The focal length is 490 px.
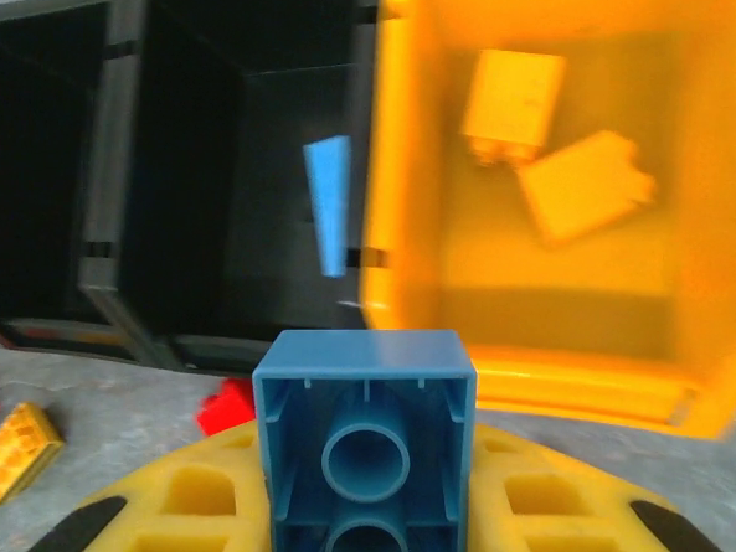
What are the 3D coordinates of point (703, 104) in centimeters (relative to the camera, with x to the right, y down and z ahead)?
(12.4, -6.3, 17.4)

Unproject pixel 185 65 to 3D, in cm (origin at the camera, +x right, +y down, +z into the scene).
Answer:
(-8.8, -10.2, 23.2)

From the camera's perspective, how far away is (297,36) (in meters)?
0.237

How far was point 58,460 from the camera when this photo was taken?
1.017 ft

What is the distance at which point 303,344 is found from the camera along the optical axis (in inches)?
3.17

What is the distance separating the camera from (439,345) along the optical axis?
8.0 cm

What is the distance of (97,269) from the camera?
0.206 m

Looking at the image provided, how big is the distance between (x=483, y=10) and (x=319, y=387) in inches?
7.30

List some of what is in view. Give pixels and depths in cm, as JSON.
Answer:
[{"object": "blue lego", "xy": [365, 449], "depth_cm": 8.1}]

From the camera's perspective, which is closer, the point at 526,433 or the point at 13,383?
the point at 526,433

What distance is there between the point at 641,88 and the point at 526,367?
0.445 feet

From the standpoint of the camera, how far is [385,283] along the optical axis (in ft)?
0.536

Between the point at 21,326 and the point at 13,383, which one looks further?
the point at 13,383

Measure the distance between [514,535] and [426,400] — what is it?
27 mm

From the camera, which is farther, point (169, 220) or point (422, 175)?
point (169, 220)

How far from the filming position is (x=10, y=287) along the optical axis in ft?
0.924

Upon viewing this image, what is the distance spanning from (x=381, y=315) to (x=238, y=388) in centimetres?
12.3

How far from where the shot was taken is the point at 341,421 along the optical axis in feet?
0.239
